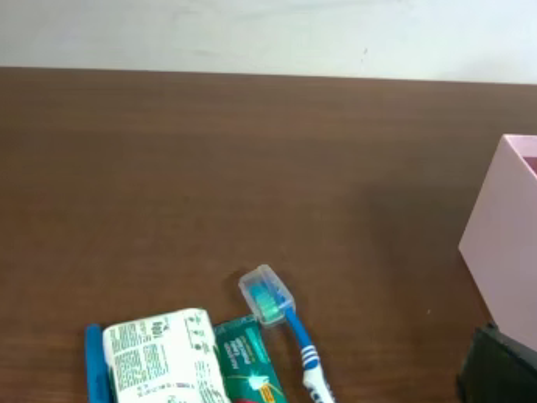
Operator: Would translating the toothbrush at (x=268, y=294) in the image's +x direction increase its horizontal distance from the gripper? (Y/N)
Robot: Y
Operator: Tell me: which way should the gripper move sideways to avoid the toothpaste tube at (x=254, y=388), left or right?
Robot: left
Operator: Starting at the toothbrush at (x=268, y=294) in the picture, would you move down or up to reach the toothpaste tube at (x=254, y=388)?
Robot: down
